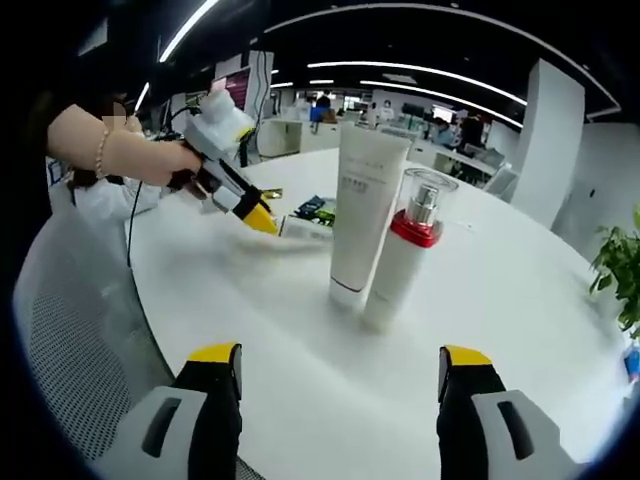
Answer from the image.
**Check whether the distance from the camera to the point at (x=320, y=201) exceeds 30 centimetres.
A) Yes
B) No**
A

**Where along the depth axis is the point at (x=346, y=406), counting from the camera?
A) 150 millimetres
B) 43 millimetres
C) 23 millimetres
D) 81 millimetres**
A

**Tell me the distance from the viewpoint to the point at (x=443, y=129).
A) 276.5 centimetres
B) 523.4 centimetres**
A

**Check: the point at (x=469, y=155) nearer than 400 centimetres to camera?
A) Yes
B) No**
A

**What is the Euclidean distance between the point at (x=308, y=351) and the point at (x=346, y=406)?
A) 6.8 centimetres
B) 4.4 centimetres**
A

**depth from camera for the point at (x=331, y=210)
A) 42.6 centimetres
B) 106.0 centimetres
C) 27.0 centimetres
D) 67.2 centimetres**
A

